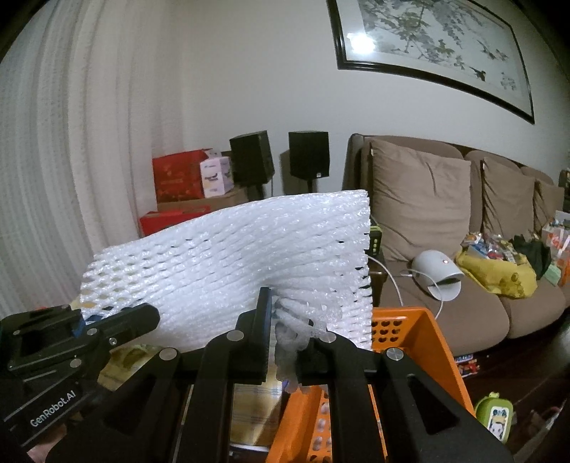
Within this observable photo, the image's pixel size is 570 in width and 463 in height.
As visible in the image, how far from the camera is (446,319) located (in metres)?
0.491

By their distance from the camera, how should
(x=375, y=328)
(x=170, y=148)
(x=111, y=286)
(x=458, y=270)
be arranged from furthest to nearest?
1. (x=170, y=148)
2. (x=458, y=270)
3. (x=375, y=328)
4. (x=111, y=286)

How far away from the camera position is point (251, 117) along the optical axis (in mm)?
1062

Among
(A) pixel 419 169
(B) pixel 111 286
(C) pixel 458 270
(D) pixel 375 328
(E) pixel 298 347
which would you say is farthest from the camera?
(A) pixel 419 169

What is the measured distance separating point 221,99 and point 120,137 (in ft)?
2.077

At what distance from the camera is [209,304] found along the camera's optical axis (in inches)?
4.99

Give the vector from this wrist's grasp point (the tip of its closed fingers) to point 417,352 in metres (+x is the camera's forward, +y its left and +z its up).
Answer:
(0.185, -0.263, -0.187)

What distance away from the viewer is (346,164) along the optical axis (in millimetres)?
1097

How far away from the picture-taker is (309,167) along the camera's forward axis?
968 millimetres

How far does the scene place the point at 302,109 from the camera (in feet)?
3.324

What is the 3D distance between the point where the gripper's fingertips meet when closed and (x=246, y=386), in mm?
209

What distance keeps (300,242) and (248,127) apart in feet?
3.797

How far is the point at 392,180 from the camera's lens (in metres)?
0.809

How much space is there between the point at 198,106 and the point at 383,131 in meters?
1.039

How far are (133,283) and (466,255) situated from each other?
41.05 inches

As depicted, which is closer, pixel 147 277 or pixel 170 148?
pixel 147 277

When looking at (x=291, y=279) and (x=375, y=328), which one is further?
(x=375, y=328)

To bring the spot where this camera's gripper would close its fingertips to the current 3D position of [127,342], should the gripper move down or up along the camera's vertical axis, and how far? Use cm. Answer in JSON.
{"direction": "down", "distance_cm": 2.5}

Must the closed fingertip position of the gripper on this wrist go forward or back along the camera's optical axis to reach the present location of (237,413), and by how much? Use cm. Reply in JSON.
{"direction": "forward", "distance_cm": 7.7}

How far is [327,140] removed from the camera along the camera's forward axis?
920mm

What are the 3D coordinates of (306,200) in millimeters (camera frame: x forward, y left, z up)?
(121, -15, 20)

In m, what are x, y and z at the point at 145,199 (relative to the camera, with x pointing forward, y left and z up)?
(0.818, 0.583, 0.160)

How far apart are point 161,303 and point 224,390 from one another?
0.093 m

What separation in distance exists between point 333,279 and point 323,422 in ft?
0.912

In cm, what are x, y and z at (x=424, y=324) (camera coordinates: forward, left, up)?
(33.0, -27.8, -17.1)

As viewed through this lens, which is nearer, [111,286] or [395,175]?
[111,286]

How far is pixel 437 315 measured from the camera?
0.481 metres
